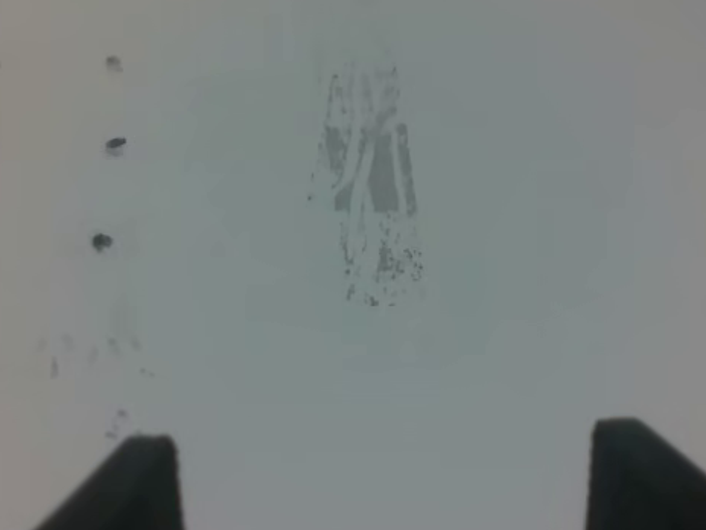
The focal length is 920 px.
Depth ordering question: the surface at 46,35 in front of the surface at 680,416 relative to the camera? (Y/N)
N
